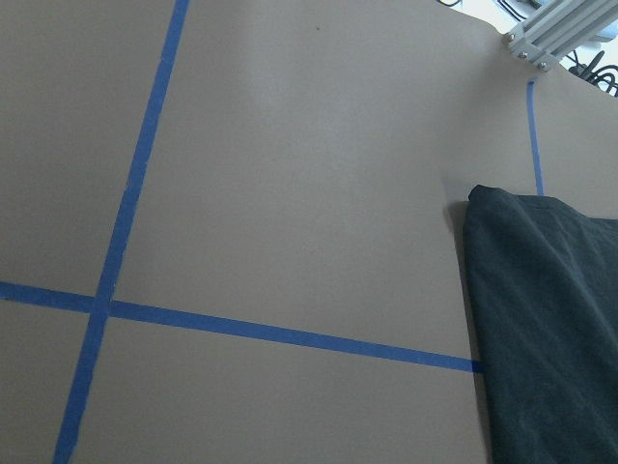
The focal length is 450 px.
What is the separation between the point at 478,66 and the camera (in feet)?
1.669

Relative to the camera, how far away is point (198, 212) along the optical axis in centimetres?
31.3

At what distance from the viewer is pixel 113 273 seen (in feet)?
0.910

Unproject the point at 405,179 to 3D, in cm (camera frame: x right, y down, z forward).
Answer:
(8.6, -5.0, 40.6)

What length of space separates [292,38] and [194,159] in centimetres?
15.9

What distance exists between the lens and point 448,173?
43.4 centimetres

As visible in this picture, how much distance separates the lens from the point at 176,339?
0.280 meters

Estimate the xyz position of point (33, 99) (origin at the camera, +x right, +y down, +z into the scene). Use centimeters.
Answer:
(-17.8, -8.8, 28.9)

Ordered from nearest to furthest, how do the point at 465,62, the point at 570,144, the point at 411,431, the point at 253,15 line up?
1. the point at 411,431
2. the point at 253,15
3. the point at 465,62
4. the point at 570,144

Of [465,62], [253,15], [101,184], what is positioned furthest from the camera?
[465,62]

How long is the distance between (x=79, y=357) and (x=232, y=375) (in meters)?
0.090

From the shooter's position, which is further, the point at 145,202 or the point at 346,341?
the point at 346,341

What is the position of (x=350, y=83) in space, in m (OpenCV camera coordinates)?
(0.037, -0.139, 0.414)

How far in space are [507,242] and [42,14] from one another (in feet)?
1.364

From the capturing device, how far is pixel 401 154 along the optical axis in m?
0.414

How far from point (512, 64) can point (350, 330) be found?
0.405 meters

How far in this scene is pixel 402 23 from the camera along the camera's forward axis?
0.474 metres

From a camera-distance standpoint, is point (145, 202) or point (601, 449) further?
point (601, 449)

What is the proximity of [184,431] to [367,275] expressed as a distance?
0.563 ft

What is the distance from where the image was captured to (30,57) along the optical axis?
0.973 feet

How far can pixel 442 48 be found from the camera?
1.609 feet

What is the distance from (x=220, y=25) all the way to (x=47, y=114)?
15.8 cm

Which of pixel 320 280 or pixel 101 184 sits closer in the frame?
pixel 101 184
